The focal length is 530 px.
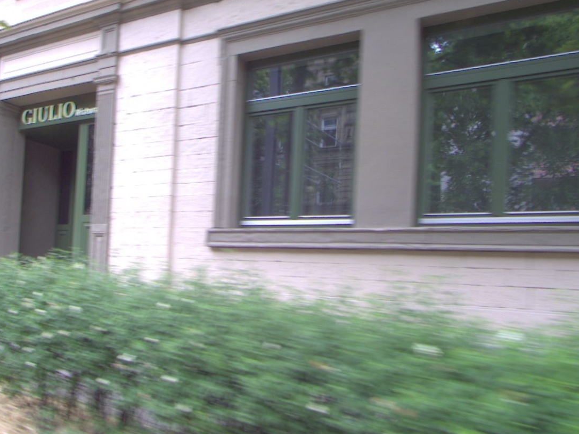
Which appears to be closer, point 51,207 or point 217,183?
point 217,183

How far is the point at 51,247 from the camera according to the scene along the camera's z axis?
8.63 m

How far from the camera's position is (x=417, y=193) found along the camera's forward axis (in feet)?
16.9

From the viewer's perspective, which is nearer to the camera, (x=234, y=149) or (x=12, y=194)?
(x=234, y=149)

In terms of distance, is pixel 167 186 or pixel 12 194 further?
pixel 12 194

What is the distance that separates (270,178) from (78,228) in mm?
2919

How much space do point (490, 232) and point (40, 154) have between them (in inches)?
280

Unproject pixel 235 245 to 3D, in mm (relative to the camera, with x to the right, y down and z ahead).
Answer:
(-589, 297, 5602)

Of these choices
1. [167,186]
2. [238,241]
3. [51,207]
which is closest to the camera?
[238,241]

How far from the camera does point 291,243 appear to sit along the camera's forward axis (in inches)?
210

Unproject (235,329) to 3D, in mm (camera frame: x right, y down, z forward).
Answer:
(-237, 472, 2247)

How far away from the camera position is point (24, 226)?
321 inches

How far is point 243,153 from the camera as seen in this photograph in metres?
5.99

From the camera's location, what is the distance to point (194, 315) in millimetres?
2233

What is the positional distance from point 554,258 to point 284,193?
2.79 m

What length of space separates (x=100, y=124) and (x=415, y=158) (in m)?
3.91

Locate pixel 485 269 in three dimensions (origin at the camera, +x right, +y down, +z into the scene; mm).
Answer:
(1647, 442, 4708)

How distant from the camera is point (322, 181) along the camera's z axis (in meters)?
6.02

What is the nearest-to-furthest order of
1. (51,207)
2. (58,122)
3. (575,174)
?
1. (575,174)
2. (58,122)
3. (51,207)

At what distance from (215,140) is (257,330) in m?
4.18

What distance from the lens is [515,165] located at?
5.18 m

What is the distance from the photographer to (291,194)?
5744 millimetres

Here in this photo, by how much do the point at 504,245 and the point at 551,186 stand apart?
791 mm
